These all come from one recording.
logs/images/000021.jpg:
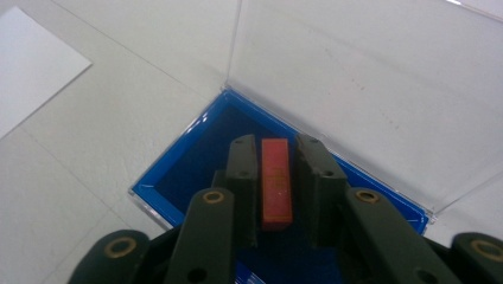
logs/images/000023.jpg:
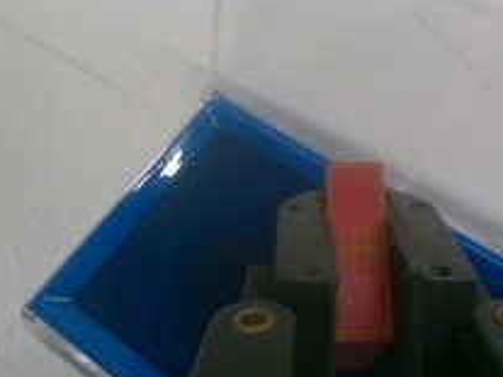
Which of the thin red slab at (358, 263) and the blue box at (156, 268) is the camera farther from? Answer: The blue box, I'd say.
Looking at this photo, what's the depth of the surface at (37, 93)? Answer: It's about 20 centimetres away.
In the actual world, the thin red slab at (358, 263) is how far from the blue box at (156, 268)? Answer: approx 7 centimetres
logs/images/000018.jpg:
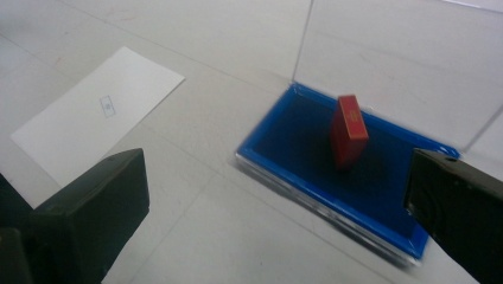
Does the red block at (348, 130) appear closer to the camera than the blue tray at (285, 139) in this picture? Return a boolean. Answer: true
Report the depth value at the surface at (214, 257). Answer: I'd estimate 17 centimetres.
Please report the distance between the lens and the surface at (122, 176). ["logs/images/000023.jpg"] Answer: Somewhere near 18 centimetres.
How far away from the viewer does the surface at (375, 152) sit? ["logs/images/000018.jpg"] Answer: 18 centimetres or so.
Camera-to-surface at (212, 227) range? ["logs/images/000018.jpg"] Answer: Depth: 18 centimetres.
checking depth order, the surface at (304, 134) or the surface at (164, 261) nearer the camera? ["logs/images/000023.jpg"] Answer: It's the surface at (164, 261).
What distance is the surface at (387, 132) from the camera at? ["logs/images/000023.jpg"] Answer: Approximately 17 centimetres.
